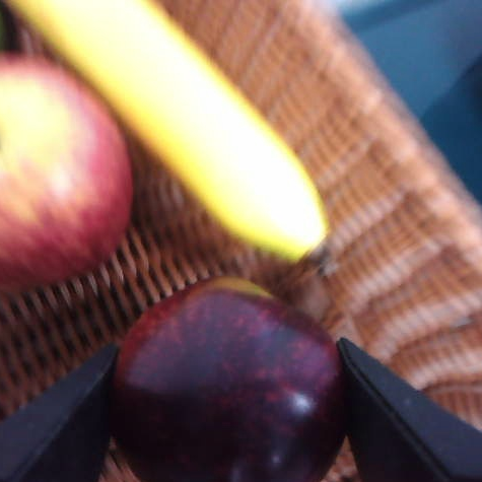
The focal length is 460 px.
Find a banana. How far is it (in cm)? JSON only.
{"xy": [192, 121], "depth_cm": 15.7}
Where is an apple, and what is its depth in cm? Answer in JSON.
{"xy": [5, 167], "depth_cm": 11.9}
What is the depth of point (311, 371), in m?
0.100
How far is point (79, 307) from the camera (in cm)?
17.6
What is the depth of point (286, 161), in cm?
15.5
